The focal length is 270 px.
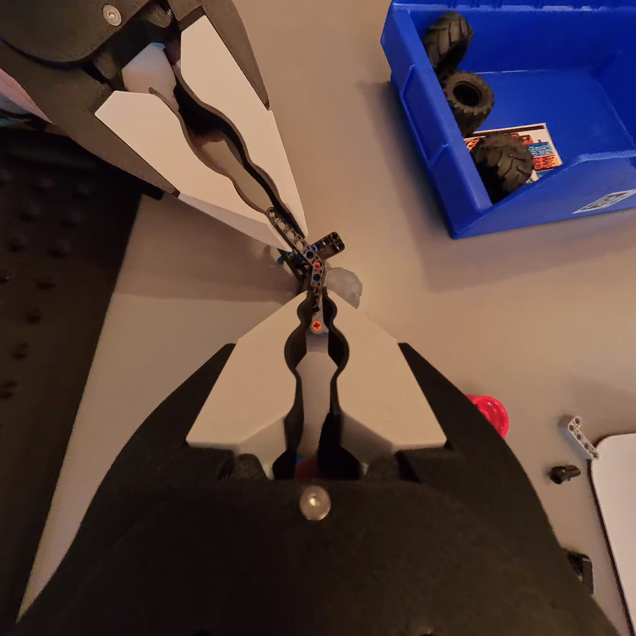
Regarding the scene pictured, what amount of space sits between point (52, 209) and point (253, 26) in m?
0.259

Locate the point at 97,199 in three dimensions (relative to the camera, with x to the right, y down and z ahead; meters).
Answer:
(-0.153, -0.082, 0.185)

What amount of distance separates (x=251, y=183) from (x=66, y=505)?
249 millimetres

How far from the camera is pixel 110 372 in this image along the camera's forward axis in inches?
6.90

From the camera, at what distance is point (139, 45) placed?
0.119m

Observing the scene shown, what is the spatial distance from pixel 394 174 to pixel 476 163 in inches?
2.73

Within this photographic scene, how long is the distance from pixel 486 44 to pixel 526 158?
0.170m

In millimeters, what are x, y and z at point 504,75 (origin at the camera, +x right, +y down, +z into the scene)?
(206, -269, 295)

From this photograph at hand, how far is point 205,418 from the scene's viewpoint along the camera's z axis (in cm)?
6.9

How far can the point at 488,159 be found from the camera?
7.61 inches

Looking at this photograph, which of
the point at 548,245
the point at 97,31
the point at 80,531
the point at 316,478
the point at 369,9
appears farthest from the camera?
the point at 369,9

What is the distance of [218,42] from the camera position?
11.9cm

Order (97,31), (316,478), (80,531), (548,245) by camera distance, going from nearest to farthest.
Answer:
(80,531), (97,31), (316,478), (548,245)

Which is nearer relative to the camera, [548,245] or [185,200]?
[185,200]

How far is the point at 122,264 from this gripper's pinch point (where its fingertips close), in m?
0.150

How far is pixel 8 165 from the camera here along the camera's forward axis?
0.178 meters

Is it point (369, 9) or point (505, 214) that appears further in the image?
point (369, 9)

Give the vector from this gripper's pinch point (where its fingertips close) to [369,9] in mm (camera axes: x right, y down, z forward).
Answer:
(57, -325, 142)

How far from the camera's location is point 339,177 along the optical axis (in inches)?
9.33

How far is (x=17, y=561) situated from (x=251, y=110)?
0.261m

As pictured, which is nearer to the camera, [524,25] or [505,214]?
[505,214]

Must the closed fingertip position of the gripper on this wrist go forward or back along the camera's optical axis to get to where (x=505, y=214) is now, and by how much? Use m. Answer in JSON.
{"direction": "forward", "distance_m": 0.040}

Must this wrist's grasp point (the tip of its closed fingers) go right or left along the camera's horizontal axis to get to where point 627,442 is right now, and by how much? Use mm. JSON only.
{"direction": "right", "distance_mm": 243}

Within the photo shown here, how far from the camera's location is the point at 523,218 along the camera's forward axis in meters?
0.217

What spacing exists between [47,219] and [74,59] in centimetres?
11.4

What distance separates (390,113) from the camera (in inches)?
10.37

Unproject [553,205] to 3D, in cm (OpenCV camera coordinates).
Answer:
(17.7, -8.4, 20.0)
